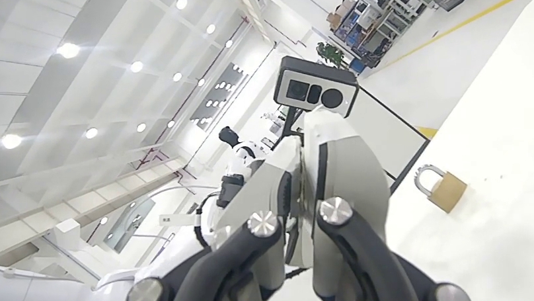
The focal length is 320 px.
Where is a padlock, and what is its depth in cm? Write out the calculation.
Position in the image: (447, 192)
Endpoints: (428, 199), (447, 172)
Size in the image = √((447 - 428)² + (199 - 172)²) = 33 px
True size ≈ 4.1 cm
Distance = focal length · true size / size in the image = 320 · 4.1 / 33 = 39.8 cm
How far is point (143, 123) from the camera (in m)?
5.76
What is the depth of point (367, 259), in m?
0.08
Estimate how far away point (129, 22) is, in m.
4.07
